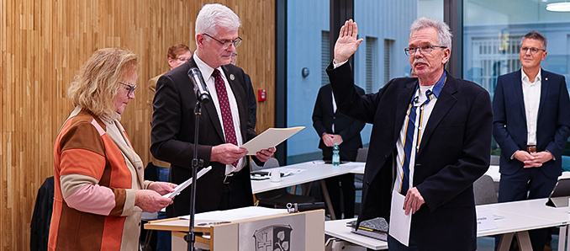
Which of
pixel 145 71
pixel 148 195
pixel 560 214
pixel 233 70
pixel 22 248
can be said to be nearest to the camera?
pixel 148 195

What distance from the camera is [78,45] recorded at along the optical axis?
4820 millimetres

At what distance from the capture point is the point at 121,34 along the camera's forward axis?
525 cm

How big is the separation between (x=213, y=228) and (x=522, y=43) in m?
3.84

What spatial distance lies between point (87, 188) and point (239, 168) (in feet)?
2.73

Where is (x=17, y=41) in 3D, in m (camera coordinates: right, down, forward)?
(-2.12, -0.66, 4.30)

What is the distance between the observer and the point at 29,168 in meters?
4.47

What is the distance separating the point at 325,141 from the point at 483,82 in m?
2.04

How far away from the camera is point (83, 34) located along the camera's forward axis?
16.0ft

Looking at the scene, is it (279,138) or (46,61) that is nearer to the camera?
(279,138)

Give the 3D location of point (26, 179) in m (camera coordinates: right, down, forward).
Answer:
(-2.12, 0.44, 4.45)

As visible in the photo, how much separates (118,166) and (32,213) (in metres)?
2.85

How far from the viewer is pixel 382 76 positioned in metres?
7.15

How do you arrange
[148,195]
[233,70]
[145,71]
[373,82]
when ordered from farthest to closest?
[373,82] > [145,71] > [233,70] > [148,195]

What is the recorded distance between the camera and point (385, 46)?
7086 millimetres

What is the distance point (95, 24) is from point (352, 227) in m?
3.26

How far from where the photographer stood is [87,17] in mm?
4898

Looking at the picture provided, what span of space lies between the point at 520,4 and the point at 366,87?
2.09 metres

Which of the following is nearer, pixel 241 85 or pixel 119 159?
pixel 119 159

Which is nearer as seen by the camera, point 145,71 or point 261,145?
point 261,145

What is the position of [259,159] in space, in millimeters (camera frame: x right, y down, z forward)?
(-129, 172, 2732)

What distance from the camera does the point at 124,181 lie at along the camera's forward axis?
2137 millimetres

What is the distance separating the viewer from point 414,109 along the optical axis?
2.39m
